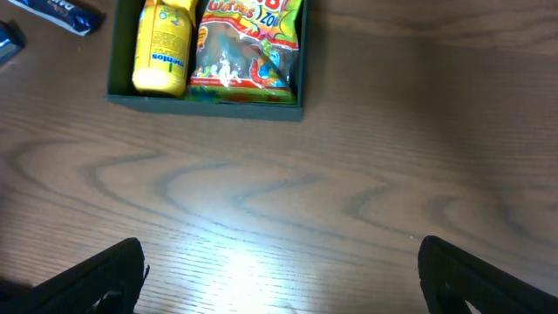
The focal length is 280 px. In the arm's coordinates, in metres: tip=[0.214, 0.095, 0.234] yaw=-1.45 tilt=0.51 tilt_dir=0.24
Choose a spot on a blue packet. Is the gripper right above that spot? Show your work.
Blue packet: at (78, 18)
Spot straight below the gripper: (290, 201)
Offset right in the picture ~ -0.260 m
Offset up in the picture ~ 0.220 m
Picture right, in the arm's axes = (cos(yaw), sin(yaw)) = (cos(-1.45), sin(-1.45)) = (0.121, -0.993)
Picture up, in the arm's axes = (-sin(yaw), cos(yaw)) = (0.993, 0.121)
Move = offset right * picture right + offset up * picture up = -0.260 * (0.121, -0.993) + 0.220 * (0.993, 0.121) = (0.187, 0.285) m
Target = tip + move = (0.214, 0.095) + (0.187, 0.285) = (0.401, 0.380) m
Distance to move = sqrt(0.187**2 + 0.285**2) = 0.341 m
Lined up (within 0.02 m)? 0.341 >= 0.02, so no
